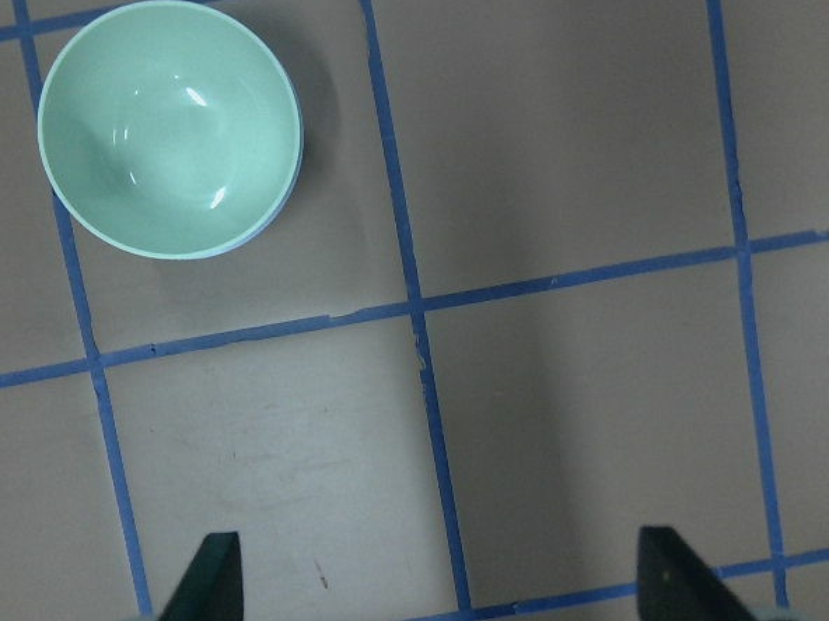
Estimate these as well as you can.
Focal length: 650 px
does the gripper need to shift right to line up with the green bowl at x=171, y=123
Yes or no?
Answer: no
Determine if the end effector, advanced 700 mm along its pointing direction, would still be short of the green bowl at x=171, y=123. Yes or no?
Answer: no
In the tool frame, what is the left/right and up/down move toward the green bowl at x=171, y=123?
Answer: left 164 mm / up 155 mm
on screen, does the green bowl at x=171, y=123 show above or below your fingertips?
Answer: above
